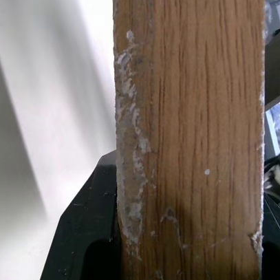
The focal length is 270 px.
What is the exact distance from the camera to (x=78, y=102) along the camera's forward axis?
21.3 cm

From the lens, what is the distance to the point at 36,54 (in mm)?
174

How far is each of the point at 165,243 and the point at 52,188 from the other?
112mm

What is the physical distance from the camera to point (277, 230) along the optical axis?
65 mm

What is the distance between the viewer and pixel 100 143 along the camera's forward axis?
0.236 meters

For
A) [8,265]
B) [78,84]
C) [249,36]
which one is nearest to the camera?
[249,36]

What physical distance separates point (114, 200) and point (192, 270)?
24mm

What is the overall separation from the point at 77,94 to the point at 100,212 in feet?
0.536

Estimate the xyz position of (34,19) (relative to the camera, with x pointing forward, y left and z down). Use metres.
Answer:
(0.180, 0.071, -0.081)

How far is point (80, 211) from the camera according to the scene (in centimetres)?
6.6

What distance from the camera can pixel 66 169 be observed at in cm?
17.5

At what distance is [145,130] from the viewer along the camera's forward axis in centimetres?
5.8

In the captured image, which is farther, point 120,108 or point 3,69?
point 3,69

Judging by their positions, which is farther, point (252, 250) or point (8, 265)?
point (8, 265)

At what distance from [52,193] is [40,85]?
0.068 m

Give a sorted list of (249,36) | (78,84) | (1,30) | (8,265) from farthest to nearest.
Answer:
(78,84) > (1,30) > (8,265) > (249,36)

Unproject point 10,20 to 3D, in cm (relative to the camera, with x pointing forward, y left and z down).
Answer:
(15.3, 7.5, -6.9)

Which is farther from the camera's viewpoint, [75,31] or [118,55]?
[75,31]

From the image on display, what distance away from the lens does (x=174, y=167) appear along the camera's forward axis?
0.189ft

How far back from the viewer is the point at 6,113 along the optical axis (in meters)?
0.135

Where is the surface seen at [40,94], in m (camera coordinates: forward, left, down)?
(0.167, 0.061, -0.028)

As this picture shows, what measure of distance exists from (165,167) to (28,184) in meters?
0.102

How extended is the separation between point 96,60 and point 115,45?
0.220 meters
